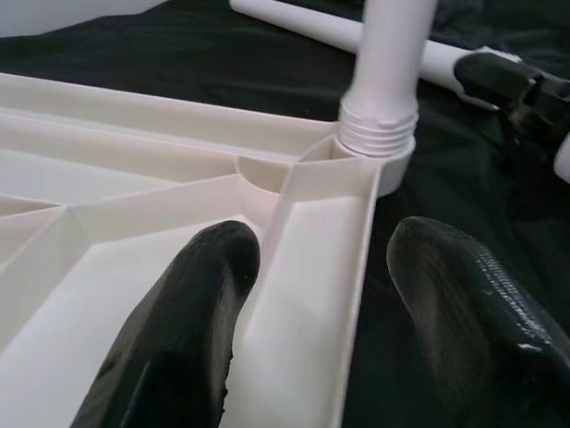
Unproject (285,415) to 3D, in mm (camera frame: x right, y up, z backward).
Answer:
(0, -77, -144)

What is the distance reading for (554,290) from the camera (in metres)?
0.22

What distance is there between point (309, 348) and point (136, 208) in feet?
0.41

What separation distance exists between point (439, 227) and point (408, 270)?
12 mm

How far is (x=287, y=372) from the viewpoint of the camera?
156mm

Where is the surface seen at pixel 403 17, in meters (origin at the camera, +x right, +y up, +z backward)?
(0.064, 0.106, -0.199)

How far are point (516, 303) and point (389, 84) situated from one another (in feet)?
0.61

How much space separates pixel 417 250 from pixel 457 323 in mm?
23

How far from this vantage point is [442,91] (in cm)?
37.1

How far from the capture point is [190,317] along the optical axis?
0.204 feet

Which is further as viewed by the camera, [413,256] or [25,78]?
[25,78]

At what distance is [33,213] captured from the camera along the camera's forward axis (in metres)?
0.21

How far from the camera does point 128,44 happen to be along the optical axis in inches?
16.62

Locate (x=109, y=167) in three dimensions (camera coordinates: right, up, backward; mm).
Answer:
(-120, 32, -259)

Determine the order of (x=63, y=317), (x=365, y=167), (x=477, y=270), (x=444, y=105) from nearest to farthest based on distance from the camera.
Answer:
1. (x=477, y=270)
2. (x=63, y=317)
3. (x=365, y=167)
4. (x=444, y=105)

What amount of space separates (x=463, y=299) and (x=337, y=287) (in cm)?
12.8

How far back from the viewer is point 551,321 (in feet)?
0.20

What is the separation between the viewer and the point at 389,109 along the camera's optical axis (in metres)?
0.23

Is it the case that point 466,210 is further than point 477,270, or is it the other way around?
point 466,210

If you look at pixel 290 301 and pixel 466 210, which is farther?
pixel 466 210

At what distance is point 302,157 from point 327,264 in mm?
80

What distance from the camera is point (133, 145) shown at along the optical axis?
246 millimetres

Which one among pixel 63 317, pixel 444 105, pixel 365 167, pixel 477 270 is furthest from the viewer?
pixel 444 105
